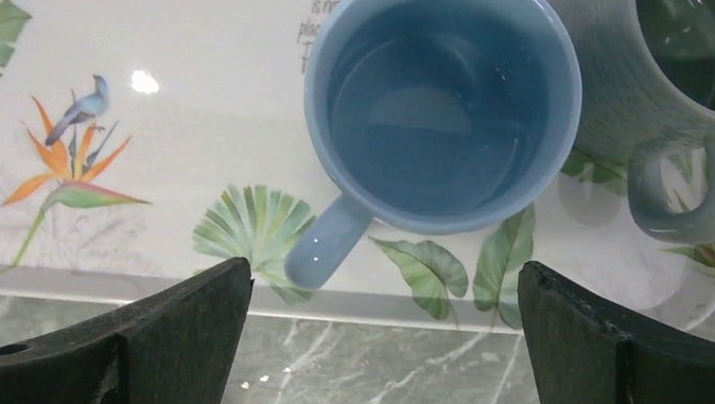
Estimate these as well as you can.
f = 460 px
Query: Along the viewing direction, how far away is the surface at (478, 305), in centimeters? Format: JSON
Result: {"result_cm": 23.2}
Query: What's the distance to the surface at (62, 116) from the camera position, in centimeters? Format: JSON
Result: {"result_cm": 25.1}
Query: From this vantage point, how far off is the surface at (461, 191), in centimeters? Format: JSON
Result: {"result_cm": 21.7}
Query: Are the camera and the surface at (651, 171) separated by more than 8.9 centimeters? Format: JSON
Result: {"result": true}
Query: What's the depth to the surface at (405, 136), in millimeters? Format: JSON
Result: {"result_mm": 223}
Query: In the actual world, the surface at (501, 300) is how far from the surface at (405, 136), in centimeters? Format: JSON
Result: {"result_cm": 9.9}
